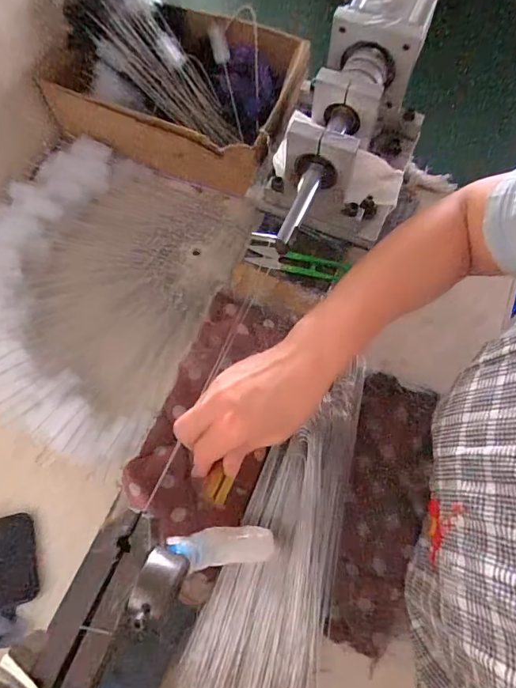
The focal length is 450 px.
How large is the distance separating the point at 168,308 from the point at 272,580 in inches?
11.53

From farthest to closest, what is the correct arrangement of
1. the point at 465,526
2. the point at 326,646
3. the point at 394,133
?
1. the point at 394,133
2. the point at 326,646
3. the point at 465,526

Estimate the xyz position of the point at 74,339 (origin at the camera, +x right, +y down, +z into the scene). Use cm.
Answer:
(-19.0, -0.5, 46.7)

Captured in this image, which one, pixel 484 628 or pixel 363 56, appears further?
pixel 363 56

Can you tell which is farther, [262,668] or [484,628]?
[262,668]

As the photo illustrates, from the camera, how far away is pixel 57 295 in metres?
0.48

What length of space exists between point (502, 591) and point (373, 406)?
236mm

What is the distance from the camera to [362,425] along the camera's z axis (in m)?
0.45

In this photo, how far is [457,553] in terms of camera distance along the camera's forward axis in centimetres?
26.6

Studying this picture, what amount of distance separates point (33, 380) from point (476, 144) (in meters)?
0.56

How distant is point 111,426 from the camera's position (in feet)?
1.44

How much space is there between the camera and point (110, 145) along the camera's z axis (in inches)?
22.29

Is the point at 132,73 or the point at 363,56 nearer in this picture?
the point at 363,56

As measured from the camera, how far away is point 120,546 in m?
0.27

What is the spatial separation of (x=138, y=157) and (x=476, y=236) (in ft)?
1.38

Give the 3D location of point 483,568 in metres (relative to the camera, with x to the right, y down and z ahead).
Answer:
(0.124, 0.123, 0.243)

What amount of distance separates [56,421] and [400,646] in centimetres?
36.8

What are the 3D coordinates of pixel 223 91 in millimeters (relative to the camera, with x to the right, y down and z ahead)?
(-43, -321, 564)

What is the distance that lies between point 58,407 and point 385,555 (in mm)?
337

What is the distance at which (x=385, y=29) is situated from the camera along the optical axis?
41.1cm

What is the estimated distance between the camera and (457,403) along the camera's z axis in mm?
307

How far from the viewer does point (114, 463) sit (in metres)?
0.43

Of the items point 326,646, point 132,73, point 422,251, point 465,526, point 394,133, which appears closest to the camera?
point 465,526
